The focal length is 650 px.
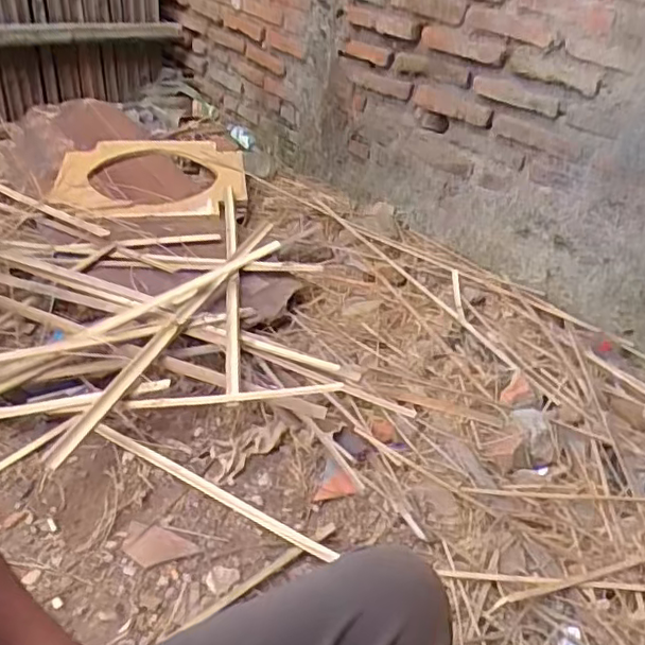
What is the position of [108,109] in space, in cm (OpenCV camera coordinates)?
(-74.9, -74.5, 226.1)

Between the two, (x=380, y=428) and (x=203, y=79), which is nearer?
(x=380, y=428)

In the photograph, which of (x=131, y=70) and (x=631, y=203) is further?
(x=131, y=70)

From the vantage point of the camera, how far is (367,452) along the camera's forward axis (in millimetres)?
1123

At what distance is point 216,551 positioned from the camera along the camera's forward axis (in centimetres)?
99.8

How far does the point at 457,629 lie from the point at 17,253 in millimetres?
1175

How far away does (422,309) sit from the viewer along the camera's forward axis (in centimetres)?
147.4

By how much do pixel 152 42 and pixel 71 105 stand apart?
0.393m

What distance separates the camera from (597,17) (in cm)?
124.6

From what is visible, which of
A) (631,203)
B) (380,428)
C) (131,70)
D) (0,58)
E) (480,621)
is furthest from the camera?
(131,70)

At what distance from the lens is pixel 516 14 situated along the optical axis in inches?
55.07

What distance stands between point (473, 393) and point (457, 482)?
213 mm

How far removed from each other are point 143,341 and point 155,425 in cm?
16.3

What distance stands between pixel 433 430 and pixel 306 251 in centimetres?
63.1

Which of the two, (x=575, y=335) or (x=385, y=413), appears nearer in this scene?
(x=385, y=413)

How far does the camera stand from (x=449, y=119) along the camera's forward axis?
5.281 ft

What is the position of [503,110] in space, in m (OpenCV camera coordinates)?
(0.417, -0.488, 1.489)

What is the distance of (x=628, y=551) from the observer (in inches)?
40.38

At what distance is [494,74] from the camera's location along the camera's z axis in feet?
4.825

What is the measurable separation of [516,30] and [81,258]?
1.088m

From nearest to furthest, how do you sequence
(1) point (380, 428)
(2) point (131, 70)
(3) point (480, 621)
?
(3) point (480, 621), (1) point (380, 428), (2) point (131, 70)

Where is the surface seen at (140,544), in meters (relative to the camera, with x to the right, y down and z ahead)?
(-0.280, 0.342, 0.993)

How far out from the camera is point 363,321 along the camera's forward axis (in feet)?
4.581
